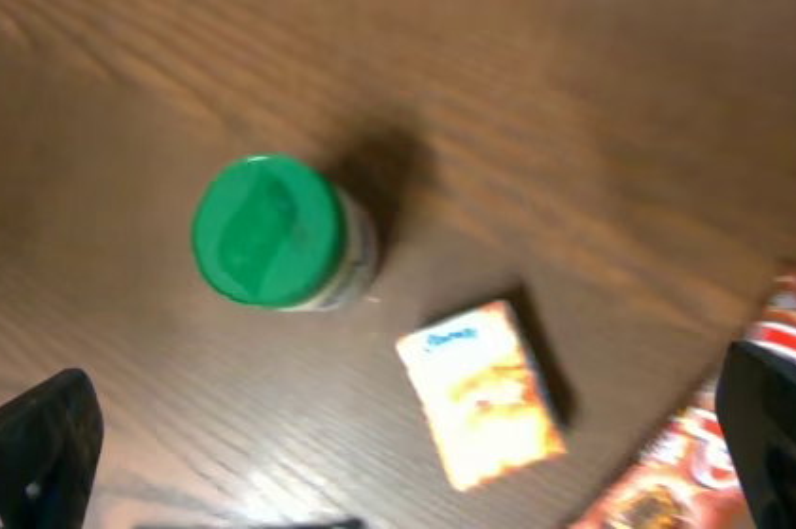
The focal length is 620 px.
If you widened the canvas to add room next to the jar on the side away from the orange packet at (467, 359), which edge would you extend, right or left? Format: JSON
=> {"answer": "left"}
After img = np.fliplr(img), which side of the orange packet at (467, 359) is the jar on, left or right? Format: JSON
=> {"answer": "right"}
